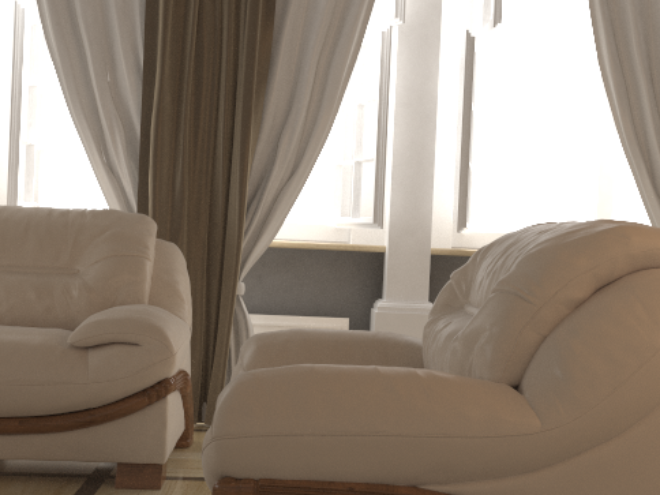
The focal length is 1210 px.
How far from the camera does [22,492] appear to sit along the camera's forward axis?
3784 mm

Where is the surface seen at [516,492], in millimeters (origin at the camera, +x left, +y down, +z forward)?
(-369, 487, 2374)

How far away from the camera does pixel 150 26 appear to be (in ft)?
17.0

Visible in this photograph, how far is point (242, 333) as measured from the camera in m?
5.24

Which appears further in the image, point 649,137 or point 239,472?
point 649,137

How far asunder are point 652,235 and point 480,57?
3.69m

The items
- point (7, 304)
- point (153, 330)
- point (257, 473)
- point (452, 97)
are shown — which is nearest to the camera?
point (257, 473)

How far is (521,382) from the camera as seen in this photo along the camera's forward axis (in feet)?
8.26

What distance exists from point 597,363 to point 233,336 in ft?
9.90

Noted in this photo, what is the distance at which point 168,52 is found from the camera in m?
5.13

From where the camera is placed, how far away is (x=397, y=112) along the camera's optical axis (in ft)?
18.5

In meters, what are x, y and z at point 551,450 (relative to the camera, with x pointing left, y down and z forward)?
(-0.44, 0.40, 2.37)

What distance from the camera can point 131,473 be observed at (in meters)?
3.90

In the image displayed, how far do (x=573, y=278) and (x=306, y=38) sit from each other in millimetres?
2982

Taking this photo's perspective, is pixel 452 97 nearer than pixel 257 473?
No

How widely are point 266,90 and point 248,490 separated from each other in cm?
311

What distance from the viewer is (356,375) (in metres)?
2.44

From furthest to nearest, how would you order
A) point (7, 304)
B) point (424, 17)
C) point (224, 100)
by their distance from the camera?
point (424, 17)
point (224, 100)
point (7, 304)

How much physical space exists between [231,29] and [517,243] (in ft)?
8.35

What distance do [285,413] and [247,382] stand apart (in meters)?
0.11

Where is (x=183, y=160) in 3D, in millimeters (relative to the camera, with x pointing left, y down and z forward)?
(612, -366, 5127)

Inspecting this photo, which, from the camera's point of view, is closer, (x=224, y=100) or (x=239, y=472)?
(x=239, y=472)

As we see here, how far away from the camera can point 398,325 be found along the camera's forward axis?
559 cm
